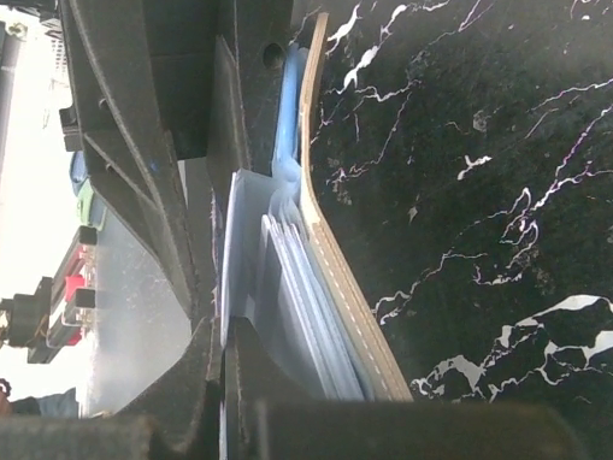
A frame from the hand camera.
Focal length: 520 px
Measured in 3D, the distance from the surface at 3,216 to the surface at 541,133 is 240.6 centimetres.
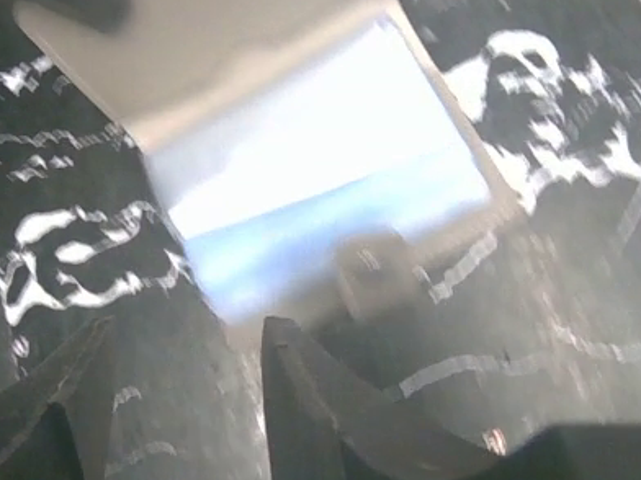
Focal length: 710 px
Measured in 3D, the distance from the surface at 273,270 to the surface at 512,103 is 9.5 centimetres.
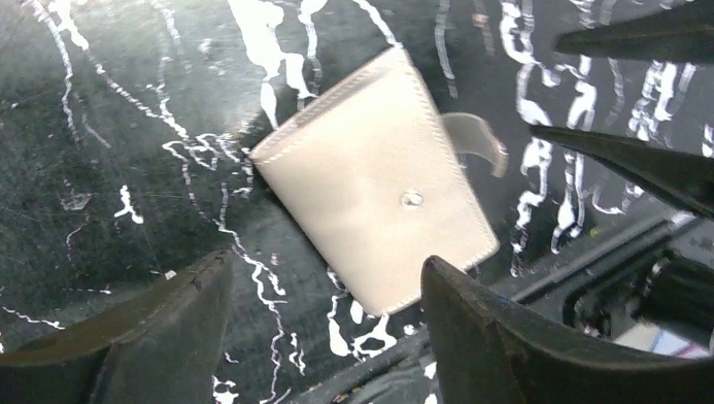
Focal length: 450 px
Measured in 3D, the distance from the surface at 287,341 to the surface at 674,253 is 33.4 centimetres.
